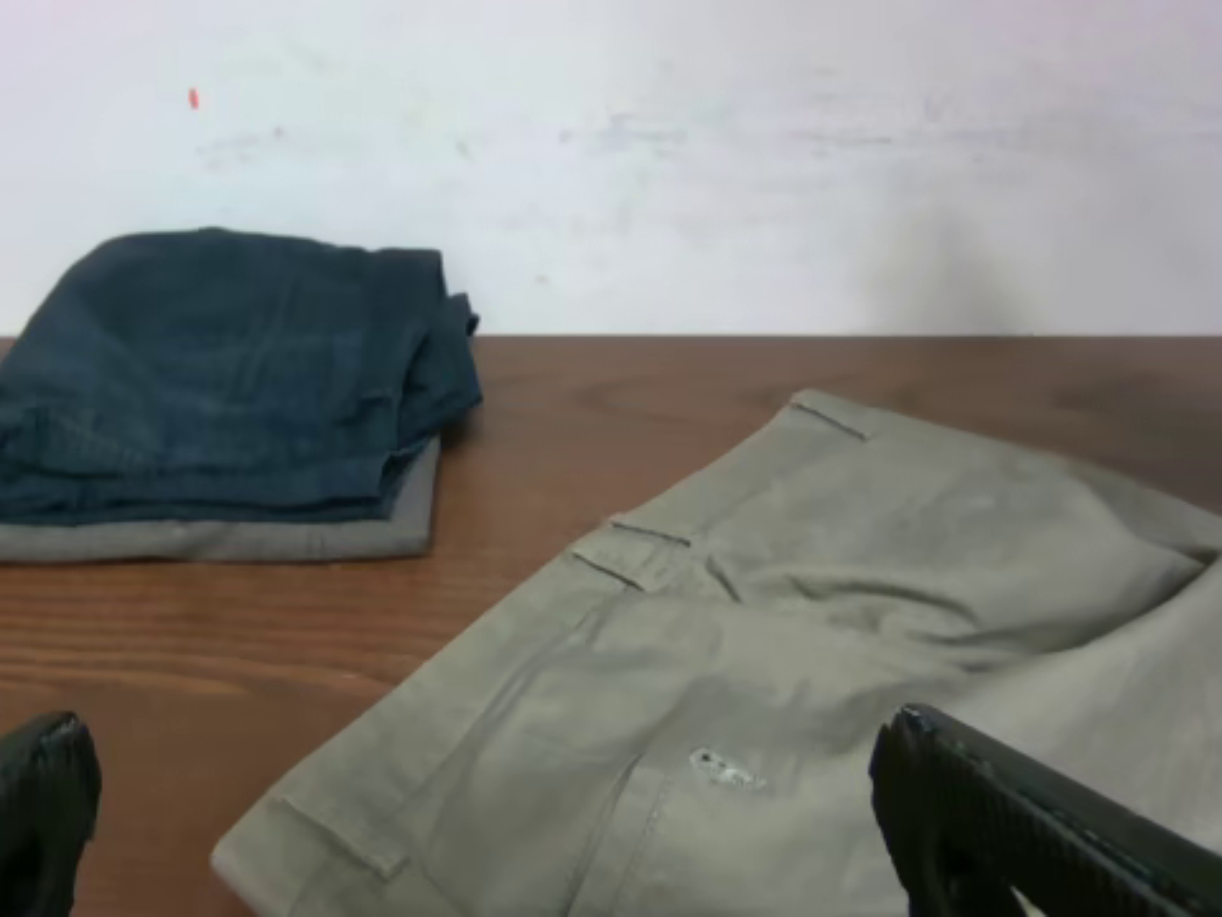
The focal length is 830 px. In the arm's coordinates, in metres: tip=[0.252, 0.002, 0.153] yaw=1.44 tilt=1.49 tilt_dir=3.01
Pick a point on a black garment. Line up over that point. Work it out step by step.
Black garment: pixel (232, 378)
Going straight down, the gripper lands: below the image
Error right in the image ≈ -0.137 m
Error up in the image ≈ 0.346 m
Image right, in the arm's axes = (cos(yaw), sin(yaw)) = (cos(1.44), sin(1.44)) = (0.130, 0.991)
Image up, in the arm's axes = (-sin(yaw), cos(yaw)) = (-0.991, 0.130)
Move = error right · image right + error up · image up = -0.137 · (0.130, 0.991) + 0.346 · (-0.991, 0.130) = (-0.361, -0.091) m
Goal = tip + move = (0.252, 0.002) + (-0.361, -0.091) = (-0.109, -0.089) m
Distance to move = √((-0.361)² + (-0.091)²) = 0.372 m
Already lined up (within 0.02 m)? 0.372 ≥ 0.02, so no
